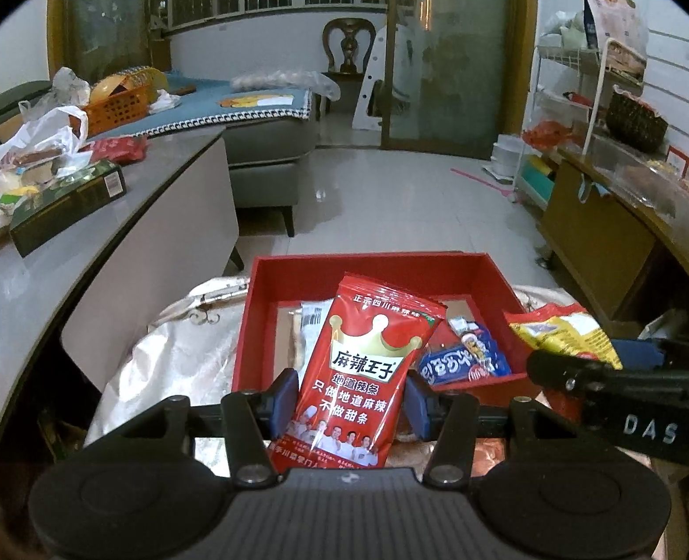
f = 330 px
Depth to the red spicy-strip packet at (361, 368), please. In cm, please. 15.2 cm
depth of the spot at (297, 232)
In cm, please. 104.6 cm
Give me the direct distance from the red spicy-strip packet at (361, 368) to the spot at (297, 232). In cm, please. 92.9 cm
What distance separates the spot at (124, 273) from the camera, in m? 0.334 m
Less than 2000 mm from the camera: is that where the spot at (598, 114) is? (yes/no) Yes
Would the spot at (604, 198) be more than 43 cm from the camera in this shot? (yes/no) Yes
